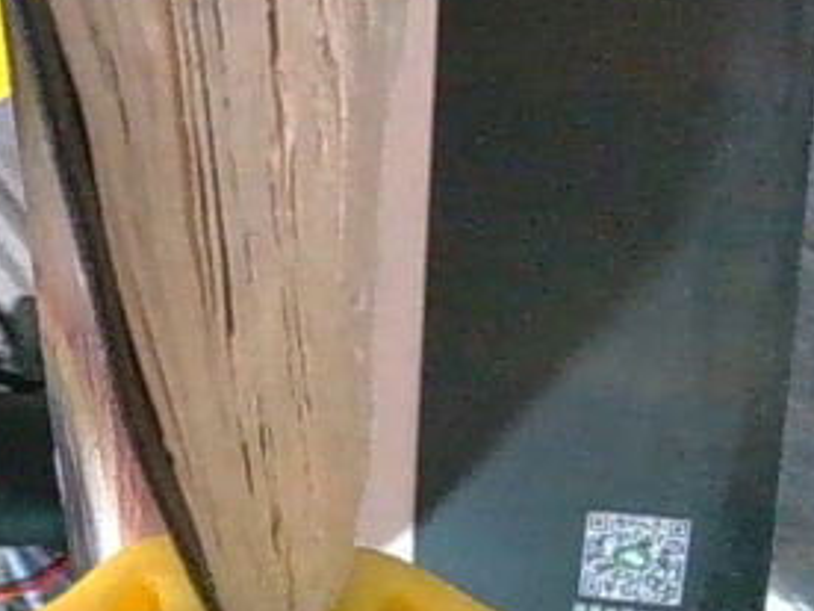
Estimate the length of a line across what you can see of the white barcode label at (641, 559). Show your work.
Actual size ≈ 1.5 cm
Edge pixels: (581, 554), (687, 564)
Size in the image = √((687 - 581)² + (564 - 554)²) = 106 px
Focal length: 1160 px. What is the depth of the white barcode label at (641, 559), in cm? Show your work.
Depth = focal length × actual size / size in the image = 1160 × 1.5 / 106 = 16.4 cm
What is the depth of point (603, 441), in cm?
15.1
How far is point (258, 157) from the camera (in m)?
0.070
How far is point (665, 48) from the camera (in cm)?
14.8
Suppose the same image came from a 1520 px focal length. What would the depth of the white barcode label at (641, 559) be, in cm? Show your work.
Depth = focal length × actual size / size in the image = 1520 × 1.5 / 106 = 21.5 cm
